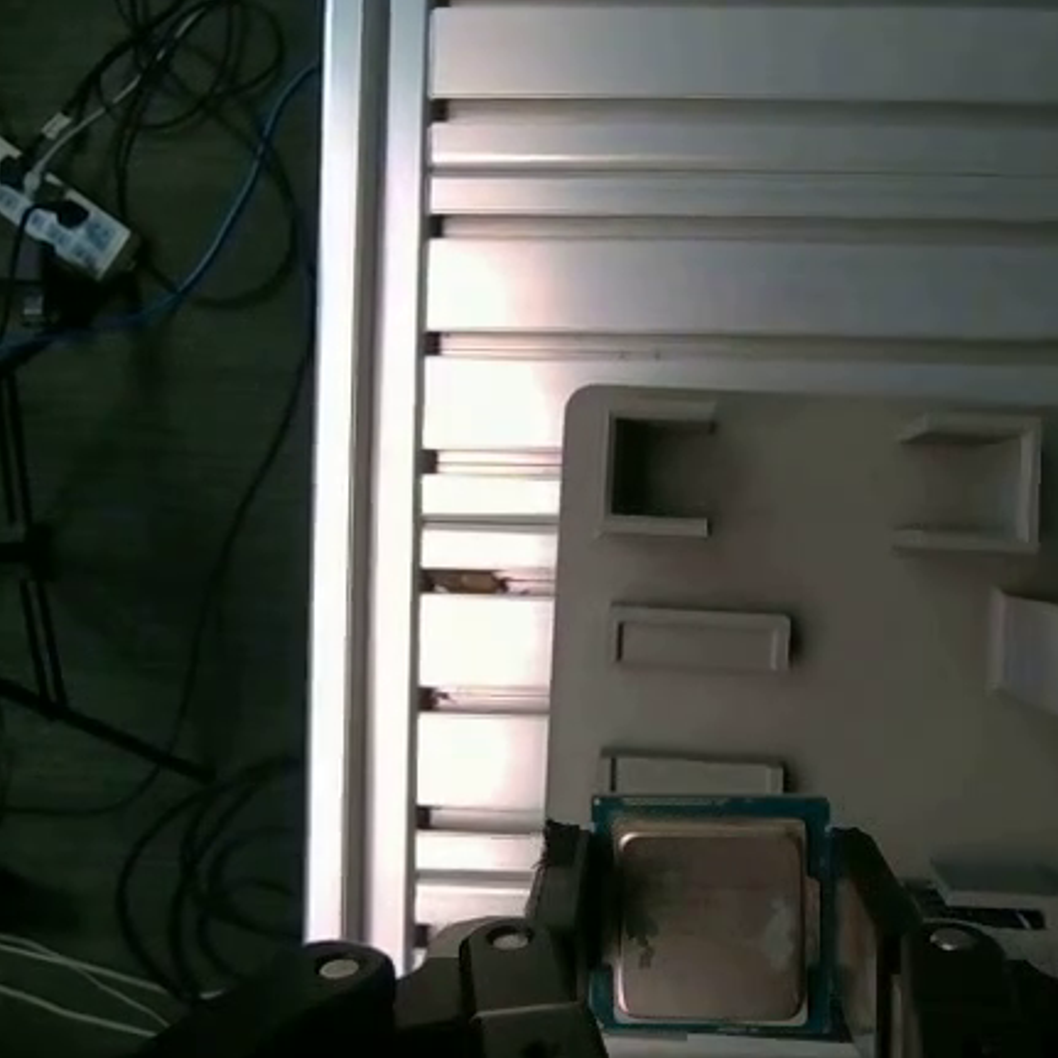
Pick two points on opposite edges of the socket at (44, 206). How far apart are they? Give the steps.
Real size ≈ 7.6 cm
Endpoints: (27, 231), (63, 181)
Size in pixels = √((63 - 27)² + (231 - 181)²) = 62 px
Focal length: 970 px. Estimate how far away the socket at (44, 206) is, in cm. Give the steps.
Depth = focal length × real size / size in pixels = 970 × 7.6 / 62 = 118.9 cm
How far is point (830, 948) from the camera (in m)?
0.147
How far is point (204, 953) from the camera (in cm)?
117.5
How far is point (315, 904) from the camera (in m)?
0.323
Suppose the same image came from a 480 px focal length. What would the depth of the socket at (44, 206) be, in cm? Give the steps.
Depth = focal length × real size / size in pixels = 480 × 7.6 / 62 = 58.8 cm
